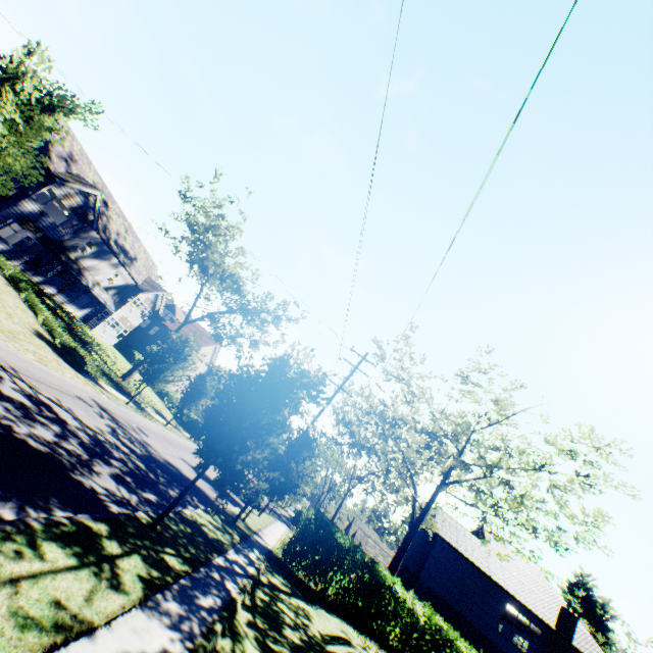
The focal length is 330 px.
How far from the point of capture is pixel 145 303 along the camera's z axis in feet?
131

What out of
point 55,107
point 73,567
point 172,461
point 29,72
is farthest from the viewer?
point 172,461

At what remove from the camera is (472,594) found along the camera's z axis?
985 inches

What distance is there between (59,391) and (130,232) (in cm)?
3157

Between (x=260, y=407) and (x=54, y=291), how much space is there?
33.1m

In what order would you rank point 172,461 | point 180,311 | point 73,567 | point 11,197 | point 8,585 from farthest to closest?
point 180,311
point 11,197
point 172,461
point 73,567
point 8,585

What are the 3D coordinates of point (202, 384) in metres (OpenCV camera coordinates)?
(-11.36, 5.28, 29.92)

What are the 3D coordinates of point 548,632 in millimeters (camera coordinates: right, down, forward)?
(16451, 22653, 24203)

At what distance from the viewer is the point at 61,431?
9.70m

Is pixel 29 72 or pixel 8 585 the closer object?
pixel 8 585

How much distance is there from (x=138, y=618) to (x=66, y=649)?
1.64 meters

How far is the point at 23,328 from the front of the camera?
17188mm

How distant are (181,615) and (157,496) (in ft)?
20.0

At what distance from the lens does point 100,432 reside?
12.6 m

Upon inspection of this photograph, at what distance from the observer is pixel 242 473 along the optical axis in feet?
31.6

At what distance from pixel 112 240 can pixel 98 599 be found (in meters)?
36.5

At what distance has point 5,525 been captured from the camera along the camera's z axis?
473 cm

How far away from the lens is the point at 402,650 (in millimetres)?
15992

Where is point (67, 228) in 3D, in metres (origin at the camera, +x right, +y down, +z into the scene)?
(-22.87, -8.71, 28.88)

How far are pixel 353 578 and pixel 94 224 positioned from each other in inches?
1326

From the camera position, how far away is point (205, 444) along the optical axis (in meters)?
8.76

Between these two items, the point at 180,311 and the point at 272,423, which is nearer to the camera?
the point at 272,423

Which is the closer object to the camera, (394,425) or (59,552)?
(59,552)
